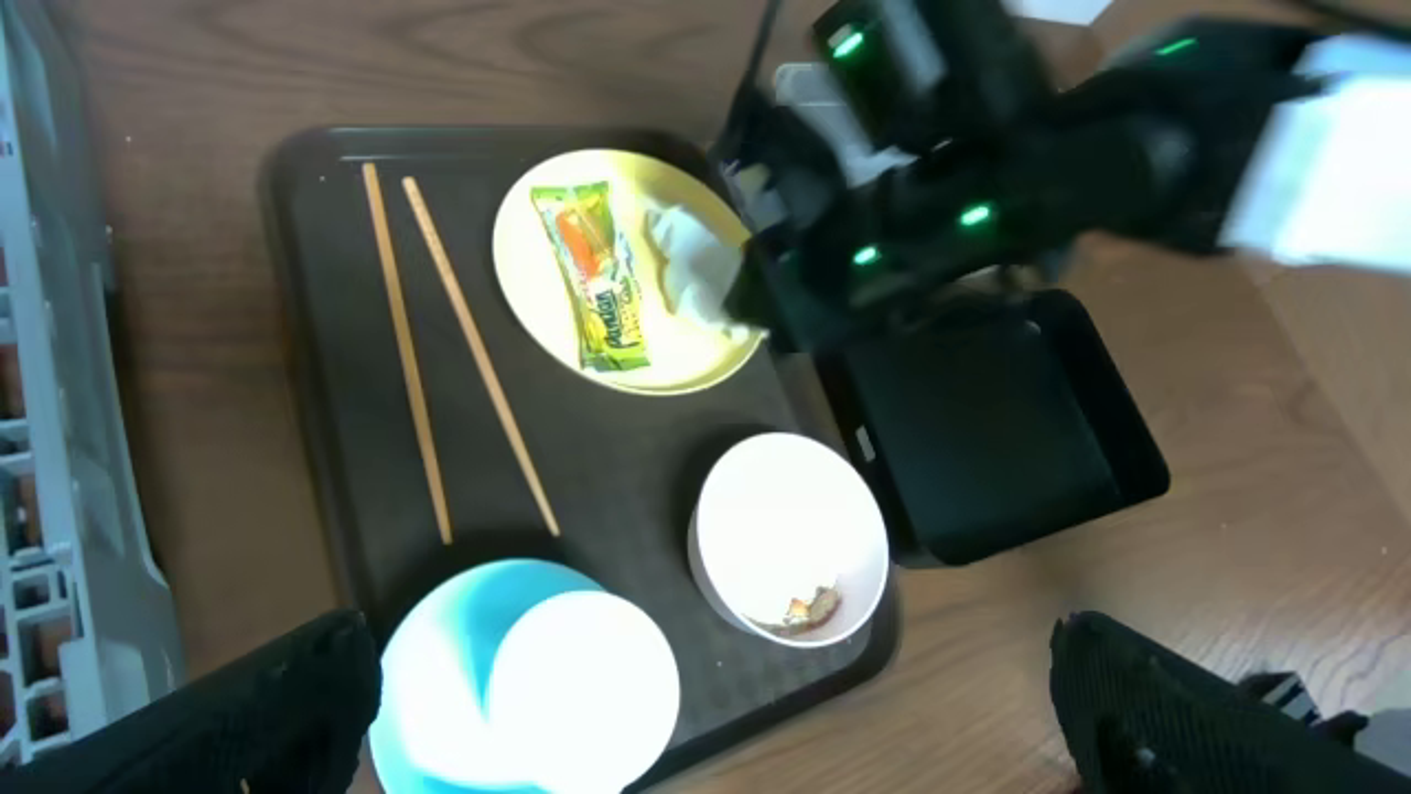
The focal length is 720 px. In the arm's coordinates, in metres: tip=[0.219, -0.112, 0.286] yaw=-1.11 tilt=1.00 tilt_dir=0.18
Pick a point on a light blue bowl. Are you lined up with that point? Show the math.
Light blue bowl: at (428, 735)
Where the gripper would land if lowered vertically: (483, 727)
Offset right in the picture ≈ -0.014 m
Offset up in the picture ≈ -0.001 m
Picture right, in the arm's axes = (cos(yaw), sin(yaw)) = (cos(-1.11), sin(-1.11)) = (0.445, -0.896)
Picture up, in the arm's axes = (-sin(yaw), cos(yaw)) = (0.896, 0.445)
Move = offset right * picture right + offset up * picture up = -0.014 * (0.445, -0.896) + (-0.001) * (0.896, 0.445) = (-0.007, 0.012) m
Target = tip + move = (0.219, -0.112) + (-0.007, 0.012) = (0.212, -0.100) m
Length of the move = sqrt((-0.007)^2 + 0.012^2) = 0.014 m
Lined up (within 0.02 m)? 0.014 < 0.02, so yes
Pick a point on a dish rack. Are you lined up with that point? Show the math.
Dish rack: at (91, 642)
Where the gripper would land if lowered vertically: (483, 727)
Offset right in the picture ≈ -0.123 m
Offset up in the picture ≈ 0.019 m
Picture right, in the arm's axes = (cos(yaw), sin(yaw)) = (cos(-1.11), sin(-1.11)) = (0.445, -0.896)
Picture up, in the arm's axes = (-sin(yaw), cos(yaw)) = (0.896, 0.445)
Move = offset right * picture right + offset up * picture up = -0.123 * (0.445, -0.896) + 0.019 * (0.896, 0.445) = (-0.038, 0.119) m
Target = tip + move = (0.219, -0.112) + (-0.038, 0.119) = (0.181, 0.007) m
Length of the move = sqrt((-0.038)^2 + 0.119^2) = 0.125 m
Lined up (within 0.02 m)? 0.125 >= 0.02, so no
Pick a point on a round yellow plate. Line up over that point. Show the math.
Round yellow plate: at (693, 353)
Where the gripper would land if lowered vertically: (483, 727)
Offset right in the picture ≈ 0.109 m
Offset up in the picture ≈ 0.229 m
Picture right, in the arm's axes = (cos(yaw), sin(yaw)) = (cos(-1.11), sin(-1.11)) = (0.445, -0.896)
Picture up, in the arm's axes = (-sin(yaw), cos(yaw)) = (0.896, 0.445)
Move = offset right * picture right + offset up * picture up = 0.109 * (0.445, -0.896) + 0.229 * (0.896, 0.445) = (0.254, 0.004) m
Target = tip + move = (0.219, -0.112) + (0.254, 0.004) = (0.473, -0.108) m
Length of the move = sqrt(0.254^2 + 0.004^2) = 0.254 m
Lined up to begin with (within 0.02 m)? 0.254 >= 0.02, so no
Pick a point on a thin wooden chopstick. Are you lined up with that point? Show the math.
Thin wooden chopstick: at (408, 184)
Where the gripper would land if lowered vertically: (483, 727)
Offset right in the picture ≈ -0.080 m
Offset up in the picture ≈ 0.306 m
Picture right, in the arm's axes = (cos(yaw), sin(yaw)) = (cos(-1.11), sin(-1.11)) = (0.445, -0.896)
Picture up, in the arm's axes = (-sin(yaw), cos(yaw)) = (0.896, 0.445)
Move = offset right * picture right + offset up * picture up = -0.080 * (0.445, -0.896) + 0.306 * (0.896, 0.445) = (0.239, 0.208) m
Target = tip + move = (0.219, -0.112) + (0.239, 0.208) = (0.458, 0.096) m
Length of the move = sqrt(0.239^2 + 0.208^2) = 0.317 m
Lined up (within 0.02 m)? 0.317 >= 0.02, so no
